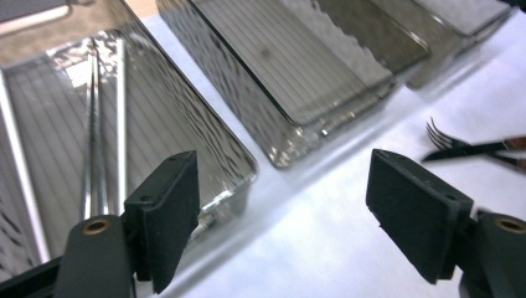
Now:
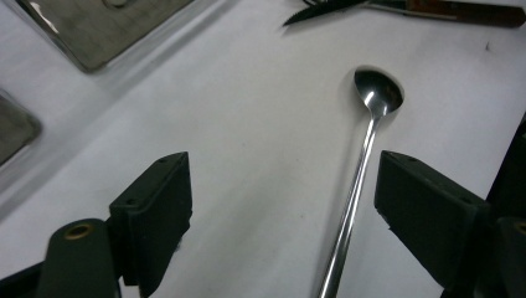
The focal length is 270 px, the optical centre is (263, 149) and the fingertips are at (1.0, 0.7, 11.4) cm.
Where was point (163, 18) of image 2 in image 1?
[333, 138]
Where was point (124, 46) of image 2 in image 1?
[306, 154]
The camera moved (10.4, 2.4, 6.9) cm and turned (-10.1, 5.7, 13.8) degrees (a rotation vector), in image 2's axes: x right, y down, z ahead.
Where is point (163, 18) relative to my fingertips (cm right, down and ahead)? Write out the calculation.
Match in image 1: (333, 138)
Lens distortion: small
With the camera's turn undone = (333, 138) rotated by (10.1, -5.7, -13.8) degrees = (296, 77)
Disparity in x = 296 - 163 = 133 px
Pixels from centre = 296 - 263 = 33 px
Depth = (focal length * move right - pixels from centre * move ahead) / disparity = (270 * 10.4 - 33 * 6.9) / 133 = (2808 - 227.7) / 133 = 2580.3 / 133 = 19.4 cm
Right of the camera = (x - centre x) * depth / focal length = (163 - 263) * 19.4 / 270 = -7.2 cm
Down from the camera = (y - centre y) * depth / focal length = (18 - 149) * 19.4 / 270 = -9.4 cm
Offset = (right, down, depth) - fingertips = (-7.2, -9.4, 19.4) - (1.0, 0.7, 11.4) = (-8.2, -10.1, 8.0) cm
If I closed now, would that point be between the fingertips? no
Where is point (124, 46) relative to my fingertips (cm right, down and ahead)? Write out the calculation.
Match in image 1: (306, 154)
Lens distortion: small
With the camera's turn undone = (306, 154) rotated by (10.1, -5.7, -13.8) degrees = (274, 99)
Disparity in x = 274 - 124 = 150 px
Pixels from centre = 274 - 263 = 11 px
Depth = (focal length * move right - pixels from centre * move ahead) / disparity = (270 * 10.4 - 11 * 6.9) / 150 = (2808 - 75.9) / 150 = 2732.1 / 150 = 18.2 cm
Right of the camera = (x - centre x) * depth / focal length = (124 - 263) * 18.2 / 270 = -9.4 cm
Down from the camera = (y - centre y) * depth / focal length = (46 - 149) * 18.2 / 270 = -6.9 cm
Offset = (right, down, depth) - fingertips = (-9.4, -6.9, 18.2) - (1.0, 0.7, 11.4) = (-10.4, -7.6, 6.8) cm
If I closed now, would that point be between the fingertips? no
